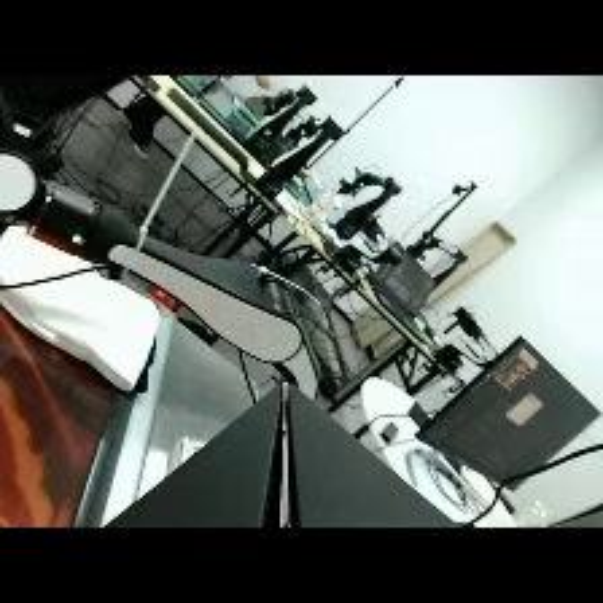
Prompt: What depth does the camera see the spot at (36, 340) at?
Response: 91.7 cm.

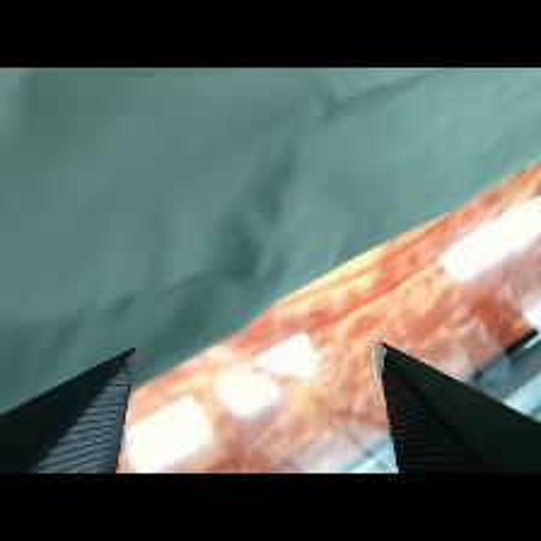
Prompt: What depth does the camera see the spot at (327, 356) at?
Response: 38.3 cm.

